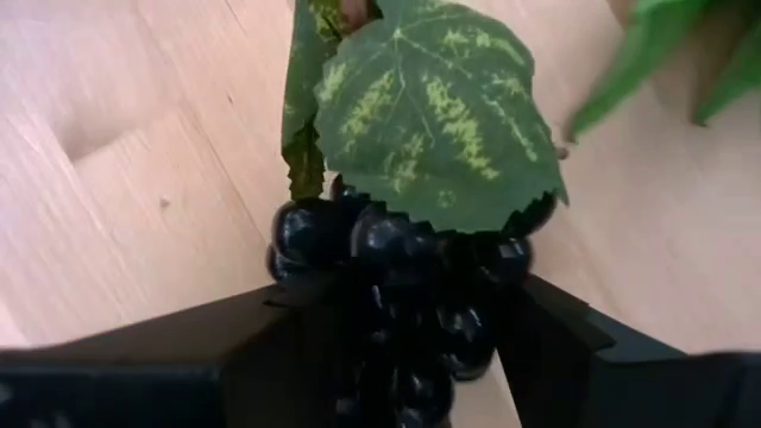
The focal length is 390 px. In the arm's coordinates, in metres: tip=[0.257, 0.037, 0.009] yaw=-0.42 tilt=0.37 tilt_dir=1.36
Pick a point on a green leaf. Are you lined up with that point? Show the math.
Green leaf: at (434, 131)
Where the gripper would land: (417, 278)
Offset right in the picture ≈ 0.003 m
Offset up in the picture ≈ 0.033 m
Picture right, in the arm's axes = (cos(yaw), sin(yaw)) = (cos(-0.42), sin(-0.42)) = (0.913, -0.408)
Picture up, in the arm's axes = (-sin(yaw), cos(yaw)) = (0.408, 0.913)
Move = offset right × picture right + offset up × picture up = 0.003 × (0.913, -0.408) + 0.033 × (0.408, 0.913) = (0.016, 0.029) m
Target = tip + move = (0.257, 0.037) + (0.016, 0.029) = (0.273, 0.066) m
Length of the move = √(0.016² + 0.029²) = 0.033 m
Lined up (within 0.02 m)? 0.033 ≥ 0.02, so no
